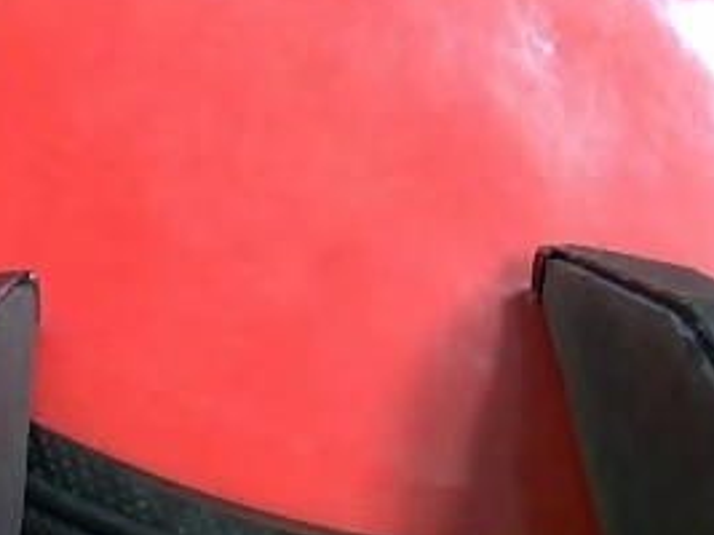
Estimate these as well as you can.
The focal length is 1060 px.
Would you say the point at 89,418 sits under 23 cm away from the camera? yep
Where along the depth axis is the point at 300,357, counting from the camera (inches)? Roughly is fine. ~4 in
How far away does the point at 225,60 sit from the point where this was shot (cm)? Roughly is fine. ~12 cm
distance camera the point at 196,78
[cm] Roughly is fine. ~12 cm
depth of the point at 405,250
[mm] ~115 mm
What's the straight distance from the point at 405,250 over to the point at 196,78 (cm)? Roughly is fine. ~3 cm
